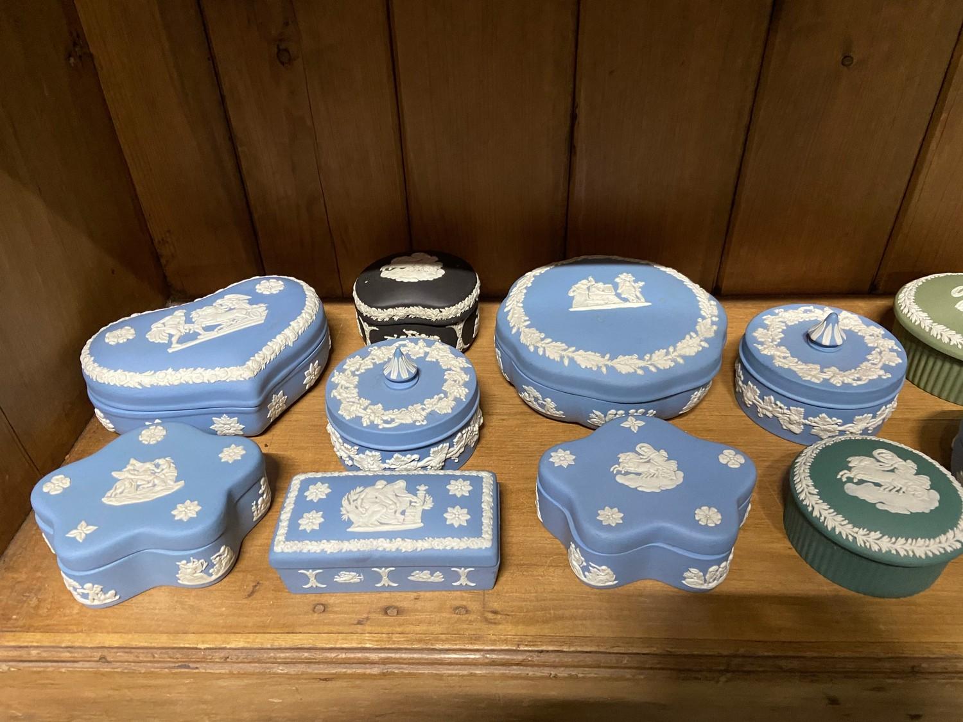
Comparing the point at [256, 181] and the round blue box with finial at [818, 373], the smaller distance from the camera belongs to the round blue box with finial at [818, 373].
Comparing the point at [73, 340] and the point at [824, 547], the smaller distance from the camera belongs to the point at [824, 547].
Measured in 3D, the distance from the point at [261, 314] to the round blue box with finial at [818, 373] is 300 mm.
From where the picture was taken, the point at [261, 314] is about 563 mm away.
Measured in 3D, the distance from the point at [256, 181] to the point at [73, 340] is 139 mm.
